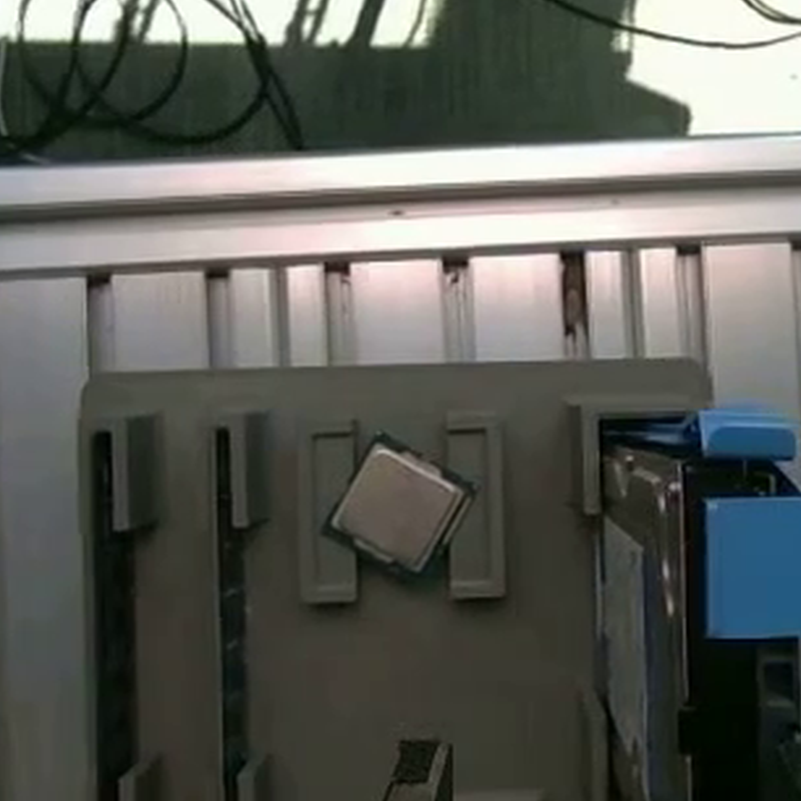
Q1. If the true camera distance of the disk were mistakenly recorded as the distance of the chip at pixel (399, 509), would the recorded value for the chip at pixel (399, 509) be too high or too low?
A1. too low

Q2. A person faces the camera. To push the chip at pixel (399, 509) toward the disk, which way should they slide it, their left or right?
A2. left

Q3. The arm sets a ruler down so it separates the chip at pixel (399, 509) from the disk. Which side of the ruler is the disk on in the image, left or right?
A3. right

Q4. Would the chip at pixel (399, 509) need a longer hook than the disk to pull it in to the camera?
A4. yes

